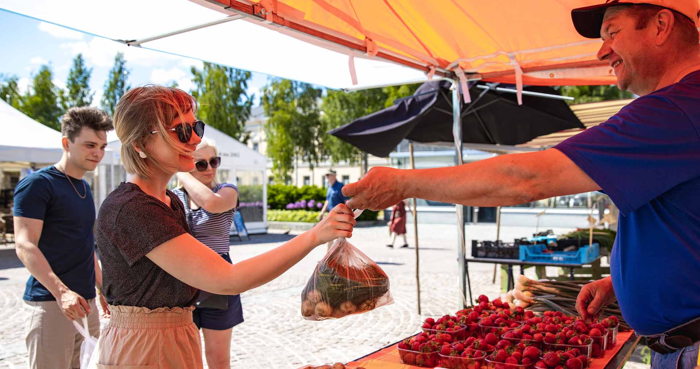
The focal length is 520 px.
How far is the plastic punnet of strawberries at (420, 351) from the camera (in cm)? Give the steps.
Endpoints: (397, 346), (441, 346)
Real span ≈ 22.4 cm
Span in the image = 441 - 397 = 44 px
Distance from the camera = focal length × real span / span in the image = 520 × 22.4 / 44 = 264.7 cm
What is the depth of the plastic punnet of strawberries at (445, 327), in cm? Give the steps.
Endpoints: (423, 321), (468, 332)
Real span ≈ 26.3 cm
Span in the image = √((468 - 423)² + (332 - 321)²) = 46 px
Distance from the camera = focal length × real span / span in the image = 520 × 26.3 / 46 = 297.3 cm
